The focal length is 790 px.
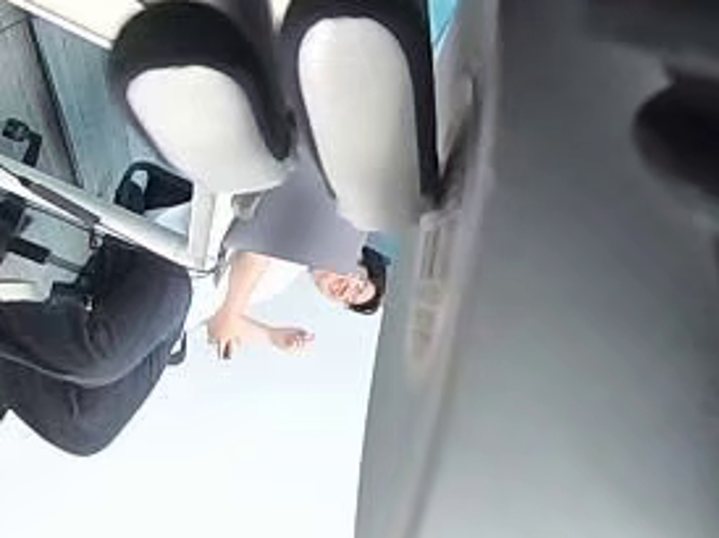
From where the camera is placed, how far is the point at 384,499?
0.378 feet

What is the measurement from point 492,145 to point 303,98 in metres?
0.028

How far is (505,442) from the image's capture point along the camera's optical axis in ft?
0.305

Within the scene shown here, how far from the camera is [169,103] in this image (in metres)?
0.111

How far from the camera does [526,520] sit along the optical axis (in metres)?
0.095

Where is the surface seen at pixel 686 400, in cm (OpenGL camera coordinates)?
(3.8, -1.5, -8.9)

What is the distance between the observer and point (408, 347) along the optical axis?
0.393 ft

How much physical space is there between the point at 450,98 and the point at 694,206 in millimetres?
58

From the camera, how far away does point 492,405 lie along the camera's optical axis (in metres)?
0.093

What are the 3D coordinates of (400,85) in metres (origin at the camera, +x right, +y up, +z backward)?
(0.005, 0.024, -0.103)

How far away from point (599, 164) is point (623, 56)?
0.013 metres

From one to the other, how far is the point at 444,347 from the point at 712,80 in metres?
0.048

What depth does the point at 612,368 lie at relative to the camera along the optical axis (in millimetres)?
90

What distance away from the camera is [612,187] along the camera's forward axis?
0.282ft

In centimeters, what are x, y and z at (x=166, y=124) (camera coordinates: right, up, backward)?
(-2.5, 2.0, -11.4)

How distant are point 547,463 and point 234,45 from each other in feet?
0.219

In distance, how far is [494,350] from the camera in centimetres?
9.2
